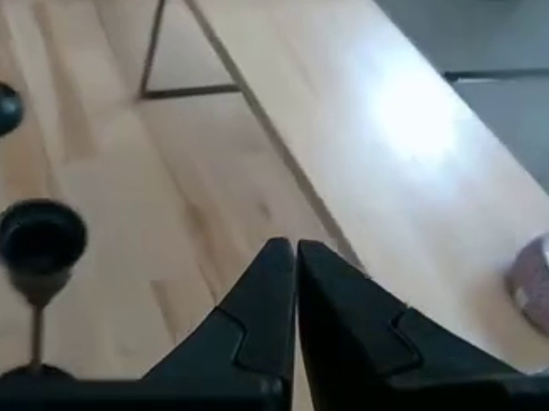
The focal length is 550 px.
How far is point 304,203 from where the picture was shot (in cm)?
53.4

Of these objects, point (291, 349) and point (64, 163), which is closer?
point (291, 349)

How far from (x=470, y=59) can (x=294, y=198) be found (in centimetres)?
238.2

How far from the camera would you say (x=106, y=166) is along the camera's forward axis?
47.8 centimetres

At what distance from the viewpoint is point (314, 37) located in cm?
45.0

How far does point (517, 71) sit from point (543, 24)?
2.322ft

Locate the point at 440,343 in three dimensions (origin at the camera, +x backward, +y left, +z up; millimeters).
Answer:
(-67, -20, -16)

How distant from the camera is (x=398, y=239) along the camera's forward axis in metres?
0.336

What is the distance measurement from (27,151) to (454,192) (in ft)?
1.127

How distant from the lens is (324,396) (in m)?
0.087

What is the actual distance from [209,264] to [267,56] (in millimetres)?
174

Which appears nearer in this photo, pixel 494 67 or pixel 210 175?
pixel 210 175

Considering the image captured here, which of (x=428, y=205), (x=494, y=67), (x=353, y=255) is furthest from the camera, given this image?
(x=494, y=67)

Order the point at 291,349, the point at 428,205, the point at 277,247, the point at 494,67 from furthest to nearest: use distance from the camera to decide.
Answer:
the point at 494,67
the point at 428,205
the point at 277,247
the point at 291,349

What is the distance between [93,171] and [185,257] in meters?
0.112

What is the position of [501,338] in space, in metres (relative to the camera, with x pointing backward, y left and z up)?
(-0.315, -0.126, -0.074)

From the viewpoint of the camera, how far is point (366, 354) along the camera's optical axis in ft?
0.217

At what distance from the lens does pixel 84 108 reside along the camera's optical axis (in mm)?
511

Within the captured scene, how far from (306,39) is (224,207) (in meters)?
0.163

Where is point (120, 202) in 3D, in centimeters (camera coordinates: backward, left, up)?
(-46.0, 13.1, 0.3)

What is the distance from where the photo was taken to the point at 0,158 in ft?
1.457

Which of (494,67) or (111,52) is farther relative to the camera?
(494,67)

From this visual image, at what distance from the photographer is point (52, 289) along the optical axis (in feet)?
0.638
